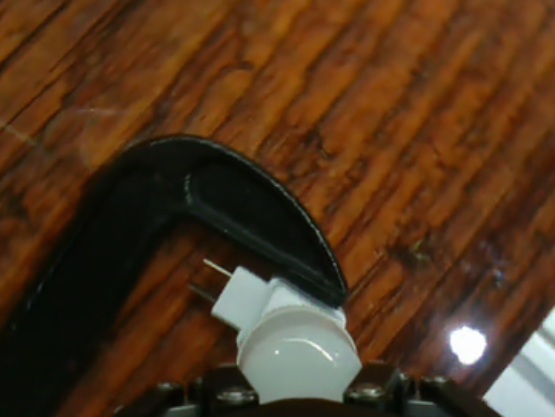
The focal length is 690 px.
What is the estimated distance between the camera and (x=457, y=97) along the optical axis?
362 millimetres

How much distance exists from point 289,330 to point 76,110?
0.192 meters

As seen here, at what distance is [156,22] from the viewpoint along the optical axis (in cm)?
36.5

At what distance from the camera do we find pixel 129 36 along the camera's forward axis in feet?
1.198

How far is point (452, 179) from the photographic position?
363mm

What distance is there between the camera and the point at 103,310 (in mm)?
362

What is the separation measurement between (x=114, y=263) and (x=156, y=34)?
0.121 m

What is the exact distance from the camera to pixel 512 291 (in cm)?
36.5

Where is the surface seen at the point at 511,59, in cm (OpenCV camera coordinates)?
(12.4, -7.9, 36.0)

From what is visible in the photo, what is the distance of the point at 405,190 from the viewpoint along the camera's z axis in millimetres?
364

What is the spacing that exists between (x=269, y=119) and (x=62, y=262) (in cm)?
12.8

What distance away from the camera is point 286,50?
1.191 ft

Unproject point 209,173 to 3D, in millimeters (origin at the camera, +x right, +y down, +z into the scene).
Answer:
(-34, -18, 355)

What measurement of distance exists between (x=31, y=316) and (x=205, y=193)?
108 millimetres

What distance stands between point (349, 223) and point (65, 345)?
0.158 m

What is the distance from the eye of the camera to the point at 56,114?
14.47 inches

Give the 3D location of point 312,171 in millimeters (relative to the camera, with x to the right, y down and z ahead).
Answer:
(19, -19, 365)

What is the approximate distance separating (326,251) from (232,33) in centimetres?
12.4
